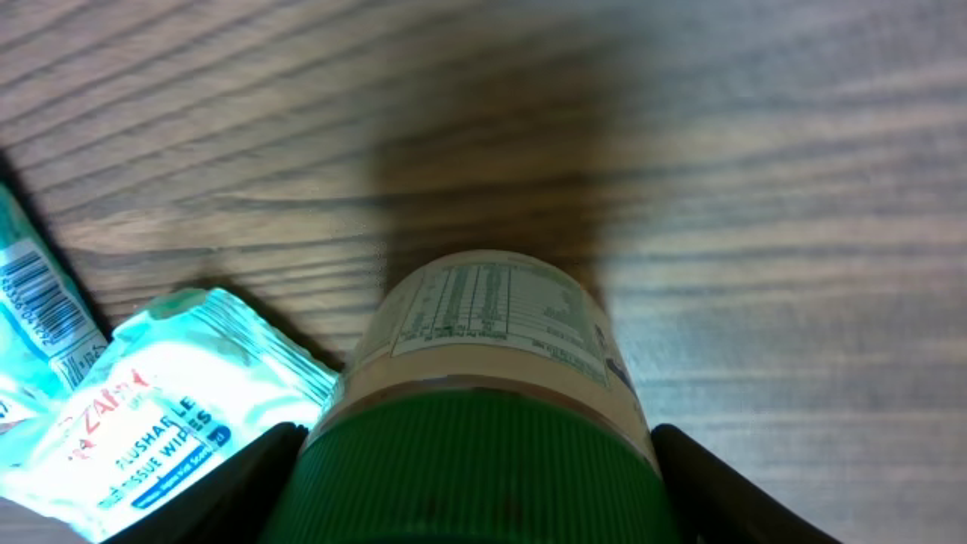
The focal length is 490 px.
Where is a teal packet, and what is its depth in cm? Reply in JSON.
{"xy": [52, 339], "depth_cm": 13.8}
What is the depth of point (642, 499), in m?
0.069
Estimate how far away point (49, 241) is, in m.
0.146
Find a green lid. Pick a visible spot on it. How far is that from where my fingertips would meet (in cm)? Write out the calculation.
Where the fingertips would meet: pixel (478, 450), depth ≈ 9.5 cm
Green lid: pixel (478, 466), depth ≈ 6.3 cm
Forward = object depth − fingertip depth = 6.3 − 9.5 = -3.2 cm
Right of the fingertips ≈ 0.0 cm
Down from the fingertips ≈ -0.9 cm
Total distance = √(forward² + right² + down²) = √((-3.2)² + 0.0² + (-0.9)²) = 3.3 cm
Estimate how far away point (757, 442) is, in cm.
14.3
